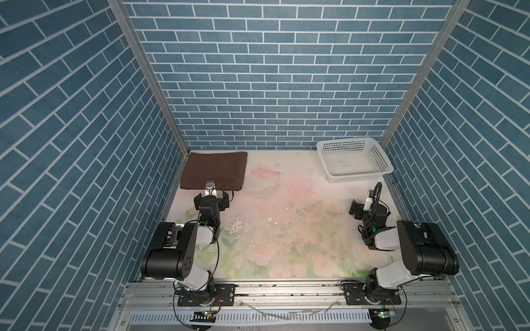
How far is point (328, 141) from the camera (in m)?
1.129
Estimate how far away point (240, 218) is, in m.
0.955
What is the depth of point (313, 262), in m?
0.834
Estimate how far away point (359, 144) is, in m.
1.179
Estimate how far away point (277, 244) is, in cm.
87.8
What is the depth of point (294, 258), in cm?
83.9
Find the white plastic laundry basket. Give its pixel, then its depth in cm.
(342, 160), 118.8 cm
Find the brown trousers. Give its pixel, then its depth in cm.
(227, 170), 111.9 cm
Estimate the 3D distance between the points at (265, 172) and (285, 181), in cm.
12.7
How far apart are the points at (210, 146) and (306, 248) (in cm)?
82.3
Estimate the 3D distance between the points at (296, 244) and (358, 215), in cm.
29.7
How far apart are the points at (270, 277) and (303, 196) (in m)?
0.409
